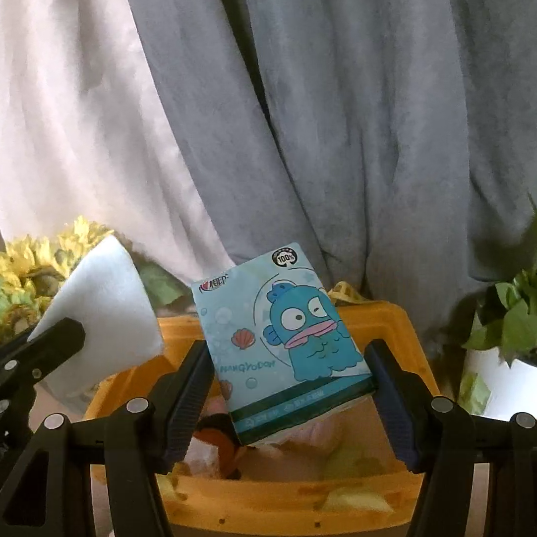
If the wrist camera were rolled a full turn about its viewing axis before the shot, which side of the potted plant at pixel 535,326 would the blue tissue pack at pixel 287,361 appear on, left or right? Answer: left
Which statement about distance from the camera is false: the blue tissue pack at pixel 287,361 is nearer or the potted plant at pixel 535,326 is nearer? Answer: the potted plant is nearer
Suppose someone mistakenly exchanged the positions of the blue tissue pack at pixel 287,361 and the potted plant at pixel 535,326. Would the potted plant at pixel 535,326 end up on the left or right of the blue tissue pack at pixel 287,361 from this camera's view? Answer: left
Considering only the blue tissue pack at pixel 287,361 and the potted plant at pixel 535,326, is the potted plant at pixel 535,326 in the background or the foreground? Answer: the background
